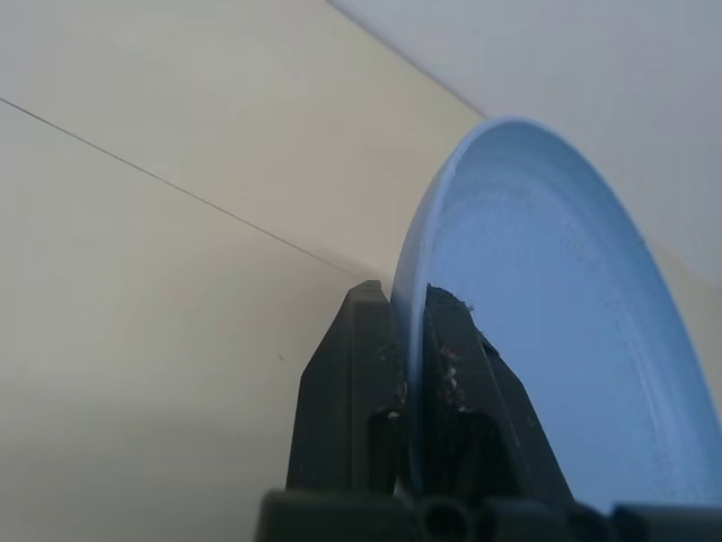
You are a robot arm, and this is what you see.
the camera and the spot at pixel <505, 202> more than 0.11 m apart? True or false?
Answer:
true
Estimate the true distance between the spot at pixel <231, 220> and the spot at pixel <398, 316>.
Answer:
~0.195 m
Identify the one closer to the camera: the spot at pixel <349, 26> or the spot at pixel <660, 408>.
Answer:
the spot at pixel <660, 408>
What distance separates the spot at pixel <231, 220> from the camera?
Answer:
~0.256 m
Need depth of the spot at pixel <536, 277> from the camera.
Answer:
~0.172 m
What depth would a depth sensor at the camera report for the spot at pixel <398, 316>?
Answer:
~0.084 m
